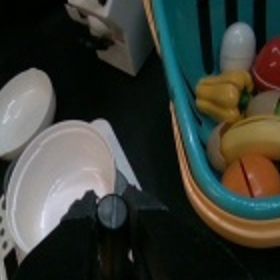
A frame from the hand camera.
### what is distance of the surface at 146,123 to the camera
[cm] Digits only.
40.4

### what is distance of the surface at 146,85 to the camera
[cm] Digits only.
43.6

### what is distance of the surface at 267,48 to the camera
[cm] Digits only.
37.1

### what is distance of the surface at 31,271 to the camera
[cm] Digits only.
8.0

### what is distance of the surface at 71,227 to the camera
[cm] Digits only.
10.2

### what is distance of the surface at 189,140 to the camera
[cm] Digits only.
25.3

